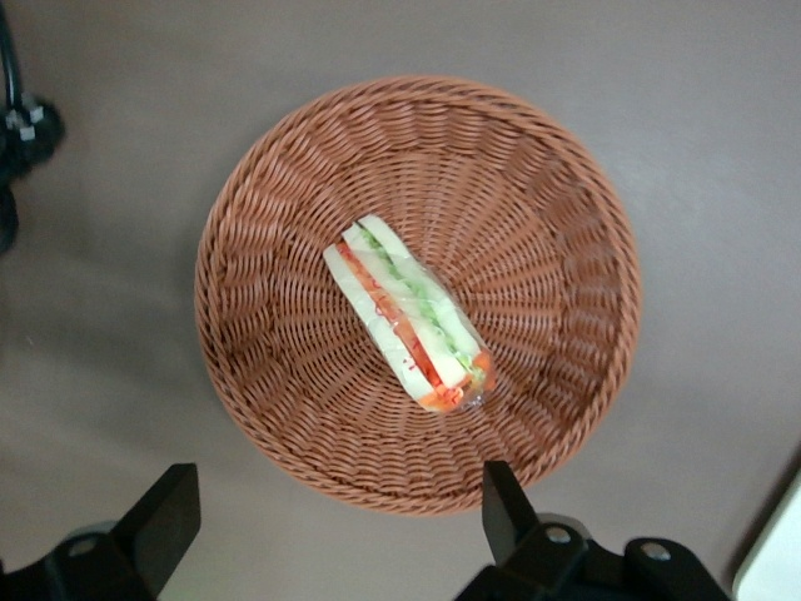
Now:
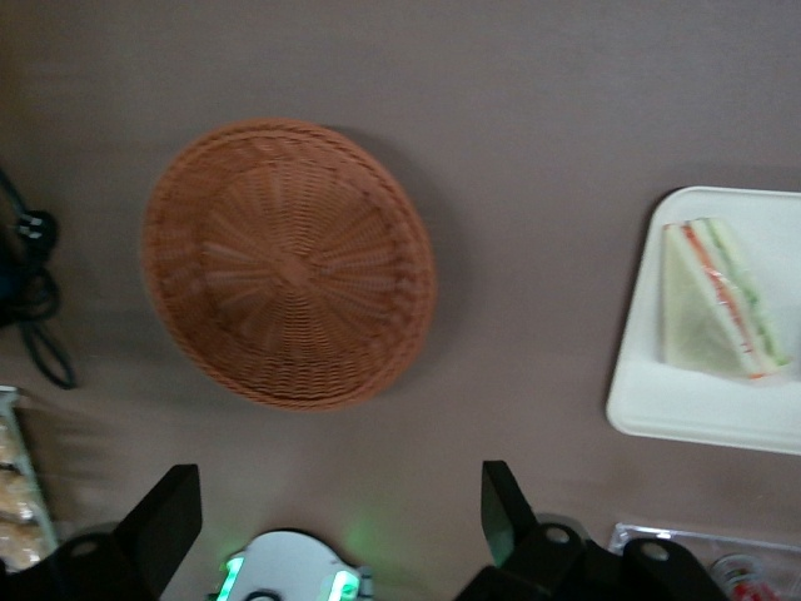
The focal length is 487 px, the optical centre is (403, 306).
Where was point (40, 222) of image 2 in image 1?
[41, 117]
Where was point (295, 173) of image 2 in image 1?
[472, 178]
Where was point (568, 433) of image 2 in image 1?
out of view
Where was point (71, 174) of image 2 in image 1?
[125, 70]
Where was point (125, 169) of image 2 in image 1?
[215, 92]
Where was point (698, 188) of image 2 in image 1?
out of view
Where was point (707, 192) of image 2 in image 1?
out of view
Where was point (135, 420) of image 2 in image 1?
[56, 453]
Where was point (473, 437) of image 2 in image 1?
hidden
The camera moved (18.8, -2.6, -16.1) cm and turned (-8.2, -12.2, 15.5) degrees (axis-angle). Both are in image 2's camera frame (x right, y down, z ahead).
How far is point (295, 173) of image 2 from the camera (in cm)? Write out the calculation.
In image 1: (472, 178)
Lens distortion: small
Without the rotation = (472, 178) rotated by (8.2, 12.2, -15.5) degrees = (537, 62)
Disparity in x = 537 − 295 = 242 px
Pixels from centre = 537 − 403 = 134 px
Depth = (focal length × move right − pixels from centre × move ahead) ÷ disparity = (487 × 18.8 − 134 × (-16.1)) ÷ 242 = (9155.6 − (-2157.4)) ÷ 242 = 11313 ÷ 242 = 46.7 cm
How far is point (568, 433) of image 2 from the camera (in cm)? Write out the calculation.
In image 1: out of view, so can't triangulate
Estimated depth ≈ 54.8 cm
